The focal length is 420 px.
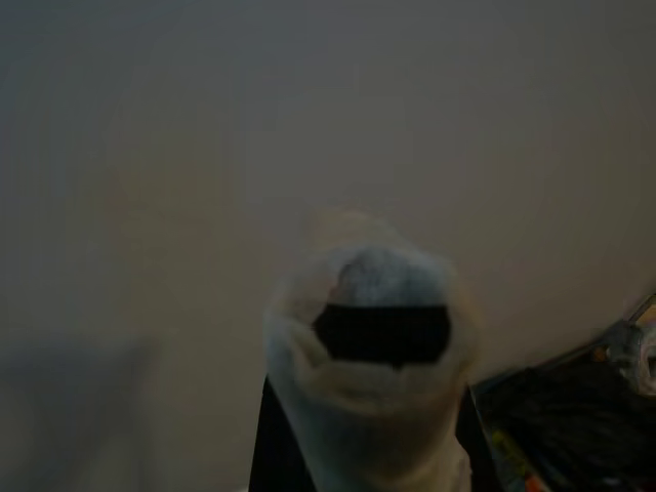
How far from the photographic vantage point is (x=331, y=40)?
237mm

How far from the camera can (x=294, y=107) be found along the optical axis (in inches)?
9.73

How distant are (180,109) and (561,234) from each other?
43.4 centimetres

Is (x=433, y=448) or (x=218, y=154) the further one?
(x=218, y=154)

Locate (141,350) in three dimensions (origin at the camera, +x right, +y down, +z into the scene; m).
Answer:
(-0.140, 0.078, 0.308)

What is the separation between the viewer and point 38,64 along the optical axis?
186 mm

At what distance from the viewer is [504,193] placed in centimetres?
38.6

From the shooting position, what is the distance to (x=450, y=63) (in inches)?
10.88

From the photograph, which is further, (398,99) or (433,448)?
(398,99)

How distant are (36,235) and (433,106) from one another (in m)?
0.258

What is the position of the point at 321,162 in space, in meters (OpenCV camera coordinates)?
(-0.007, -0.055, 0.277)

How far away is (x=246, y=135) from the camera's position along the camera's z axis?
244 mm

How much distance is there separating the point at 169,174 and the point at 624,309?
0.773 m

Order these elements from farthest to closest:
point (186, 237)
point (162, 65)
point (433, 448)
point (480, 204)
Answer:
point (480, 204) → point (186, 237) → point (162, 65) → point (433, 448)

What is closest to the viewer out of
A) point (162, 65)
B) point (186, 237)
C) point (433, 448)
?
point (433, 448)

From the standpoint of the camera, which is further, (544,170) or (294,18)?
(544,170)

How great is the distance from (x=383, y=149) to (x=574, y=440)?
635mm

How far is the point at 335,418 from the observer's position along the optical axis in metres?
0.077

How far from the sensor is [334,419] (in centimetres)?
7.7

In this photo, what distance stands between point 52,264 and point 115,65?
122 millimetres

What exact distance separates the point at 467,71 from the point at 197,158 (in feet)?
0.623

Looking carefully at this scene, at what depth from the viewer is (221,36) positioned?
0.210 metres

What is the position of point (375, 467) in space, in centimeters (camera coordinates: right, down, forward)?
(0.8, 3.9, 7.3)
